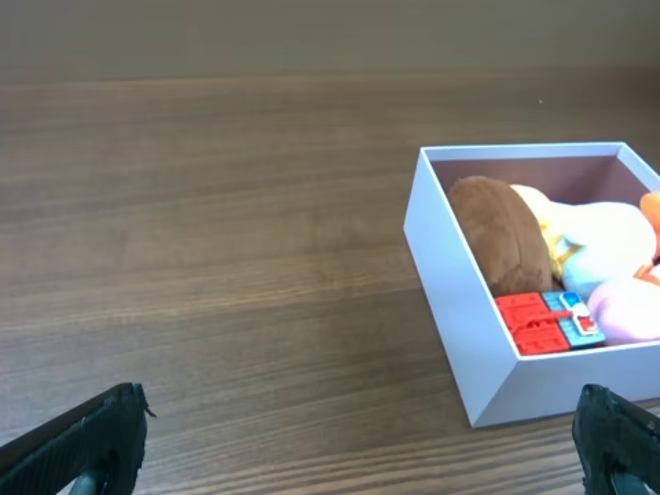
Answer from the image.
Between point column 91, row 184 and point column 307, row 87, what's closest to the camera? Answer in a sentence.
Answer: Point column 91, row 184 is closest.
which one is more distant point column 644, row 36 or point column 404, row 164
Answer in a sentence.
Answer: My answer is point column 644, row 36.
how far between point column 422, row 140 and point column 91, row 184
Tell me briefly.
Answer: Straight line: 35.1cm.
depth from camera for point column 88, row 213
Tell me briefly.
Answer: 41.4cm.
